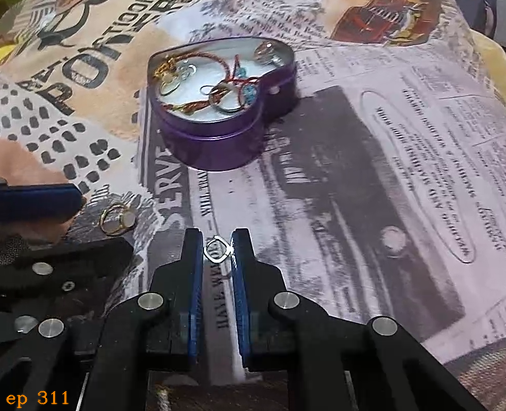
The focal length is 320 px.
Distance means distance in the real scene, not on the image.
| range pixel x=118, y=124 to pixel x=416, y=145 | 8 inches |
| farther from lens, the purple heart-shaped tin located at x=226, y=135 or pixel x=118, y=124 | Pixel x=118, y=124 |
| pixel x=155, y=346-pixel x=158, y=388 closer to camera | Pixel x=155, y=346 |
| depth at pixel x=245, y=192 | 6 inches |
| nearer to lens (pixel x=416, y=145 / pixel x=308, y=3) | Pixel x=416, y=145 |
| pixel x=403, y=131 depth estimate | 7 inches |
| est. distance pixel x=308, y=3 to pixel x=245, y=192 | 10 inches |
